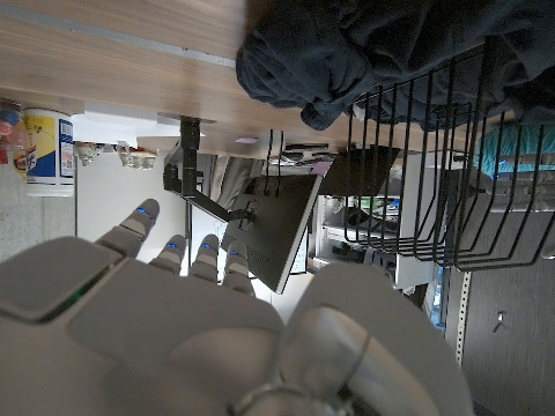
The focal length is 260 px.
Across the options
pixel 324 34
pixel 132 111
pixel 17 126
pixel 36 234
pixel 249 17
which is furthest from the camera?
pixel 36 234

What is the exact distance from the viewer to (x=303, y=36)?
203mm

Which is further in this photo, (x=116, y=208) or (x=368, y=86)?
(x=116, y=208)

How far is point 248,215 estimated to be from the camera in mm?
1042

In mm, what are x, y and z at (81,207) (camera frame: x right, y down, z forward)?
(-1486, -4, 1780)

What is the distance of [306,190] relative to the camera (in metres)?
0.833

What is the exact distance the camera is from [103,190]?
1.848 metres

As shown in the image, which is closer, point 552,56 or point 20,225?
point 552,56

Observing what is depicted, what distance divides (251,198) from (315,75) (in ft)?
2.933

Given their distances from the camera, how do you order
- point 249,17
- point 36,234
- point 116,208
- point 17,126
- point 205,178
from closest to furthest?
point 249,17 → point 17,126 → point 36,234 → point 205,178 → point 116,208

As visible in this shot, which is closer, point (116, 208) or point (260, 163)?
point (260, 163)

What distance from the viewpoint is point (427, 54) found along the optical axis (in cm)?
20.4

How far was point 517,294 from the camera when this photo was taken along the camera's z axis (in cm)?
197.0

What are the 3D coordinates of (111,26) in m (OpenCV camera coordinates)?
(-0.167, -0.169, 0.244)

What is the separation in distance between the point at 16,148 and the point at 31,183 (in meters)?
0.083

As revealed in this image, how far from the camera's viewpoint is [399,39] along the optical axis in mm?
208

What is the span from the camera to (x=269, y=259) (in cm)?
85.2

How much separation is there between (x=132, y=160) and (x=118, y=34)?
116.1 centimetres

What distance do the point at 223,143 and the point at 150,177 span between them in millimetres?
1287

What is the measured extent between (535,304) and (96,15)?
8.526 ft

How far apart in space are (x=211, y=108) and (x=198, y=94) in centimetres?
6.4

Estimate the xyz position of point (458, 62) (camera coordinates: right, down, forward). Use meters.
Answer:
(0.159, -0.120, 0.253)

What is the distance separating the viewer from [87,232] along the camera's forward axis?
1.810 meters
